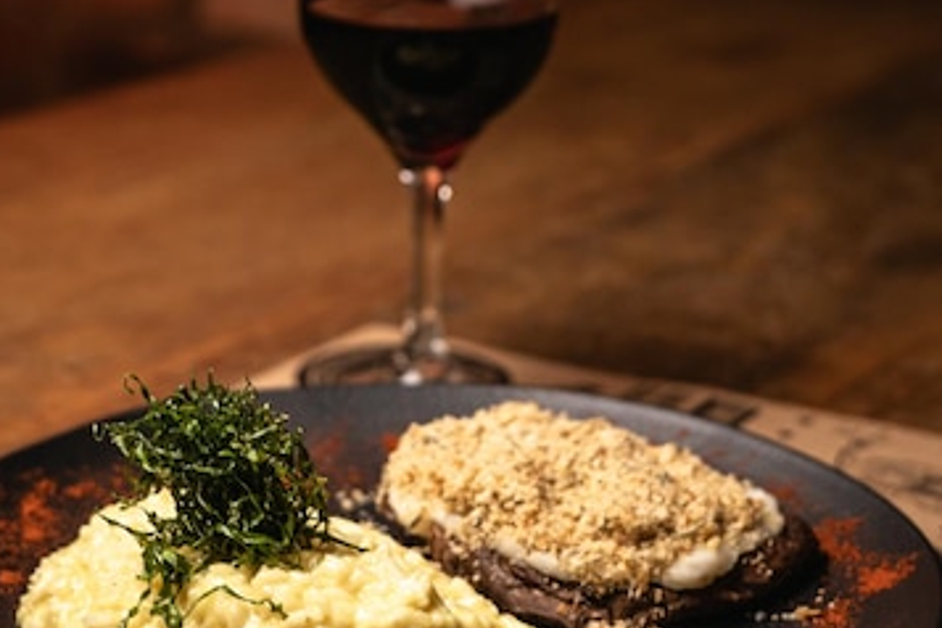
Given the breadcrumb topping at [576, 497] and the red wine at [428, 56], the farther one from the lens is the red wine.
The overall length of the breadcrumb topping at [576, 497] works out to 102 millimeters.
